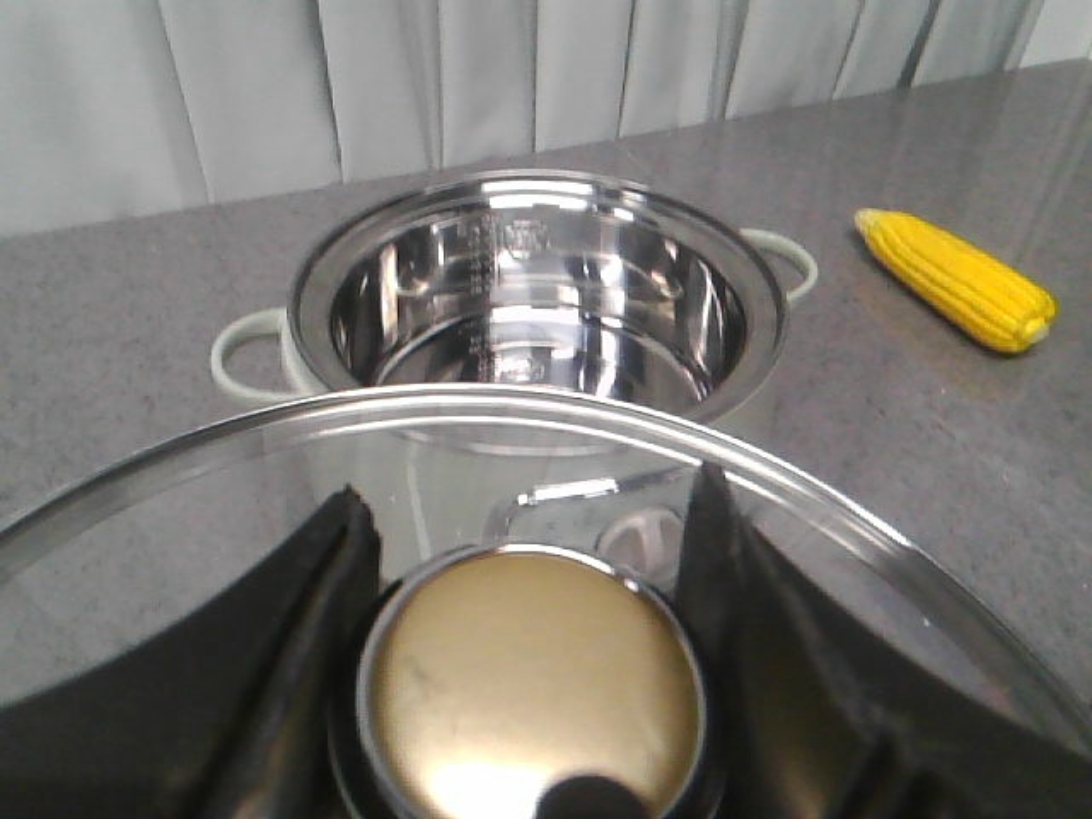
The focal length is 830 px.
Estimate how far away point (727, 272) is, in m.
0.427
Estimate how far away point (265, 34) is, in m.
0.653
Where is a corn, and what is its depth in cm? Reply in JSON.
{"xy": [973, 289], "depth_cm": 58.1}
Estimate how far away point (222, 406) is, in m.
0.528
